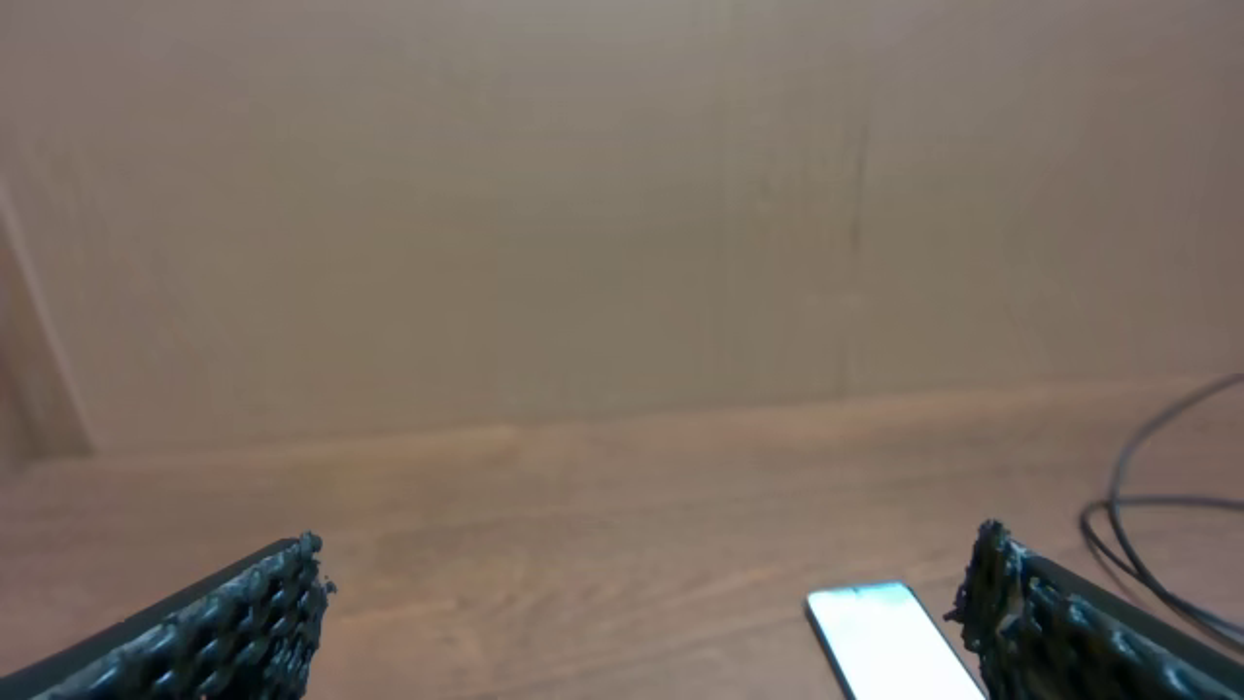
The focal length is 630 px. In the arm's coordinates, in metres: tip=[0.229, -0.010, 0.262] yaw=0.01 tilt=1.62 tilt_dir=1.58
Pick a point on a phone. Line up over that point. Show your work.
Phone: pixel (897, 662)
Spot straight below the gripper: below the picture
Error right in the picture ≈ 0.163 m
Error up in the picture ≈ 0.204 m
Picture right, in the arm's axes = (cos(yaw), sin(yaw)) = (cos(0.01), sin(0.01)) = (1.000, 0.010)
Picture up, in the arm's axes = (-sin(yaw), cos(yaw)) = (-0.010, 1.000)
Move = error right · picture right + error up · picture up = 0.163 · (1.000, 0.010) + 0.204 · (-0.010, 1.000) = (0.161, 0.206) m
New position = tip + move = (0.229, -0.010) + (0.161, 0.206) = (0.390, 0.196) m
Length of the move = √(0.161² + 0.206²) = 0.261 m
Lined up before the move (within 0.02 m)? 0.261 ≥ 0.02, so no
